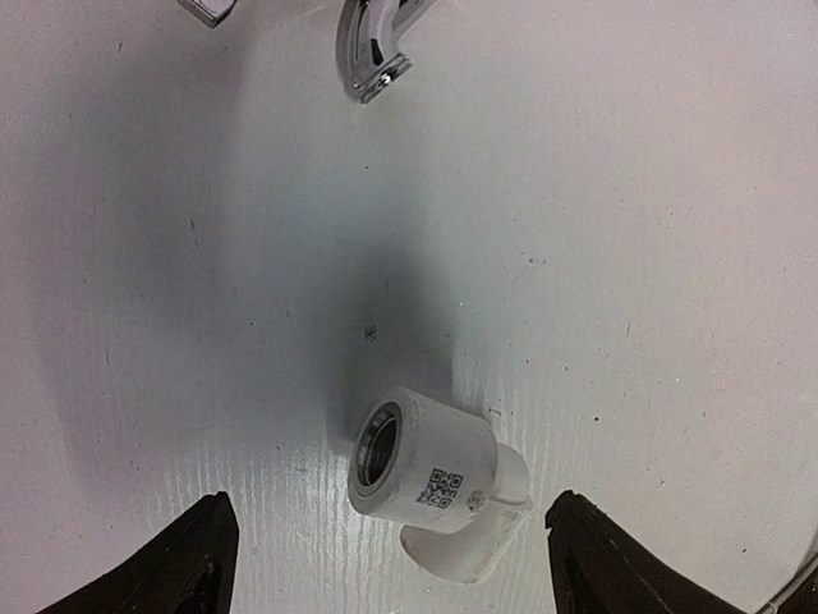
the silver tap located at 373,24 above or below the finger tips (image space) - above
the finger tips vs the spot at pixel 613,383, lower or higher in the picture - lower
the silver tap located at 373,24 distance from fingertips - 5.2 inches
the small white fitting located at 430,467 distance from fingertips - 0.6 inches
